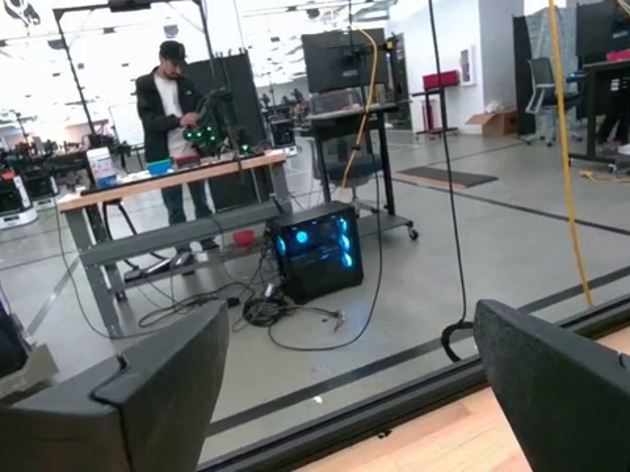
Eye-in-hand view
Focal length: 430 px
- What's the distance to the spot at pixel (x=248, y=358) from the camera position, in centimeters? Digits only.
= 187.2
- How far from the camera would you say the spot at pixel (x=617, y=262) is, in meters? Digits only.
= 2.061
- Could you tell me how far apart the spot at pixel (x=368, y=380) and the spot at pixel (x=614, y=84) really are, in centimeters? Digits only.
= 333.6
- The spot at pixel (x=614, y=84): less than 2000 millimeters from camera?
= No.
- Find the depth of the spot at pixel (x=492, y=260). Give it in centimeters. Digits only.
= 230.2
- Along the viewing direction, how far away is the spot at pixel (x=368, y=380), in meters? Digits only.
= 1.582
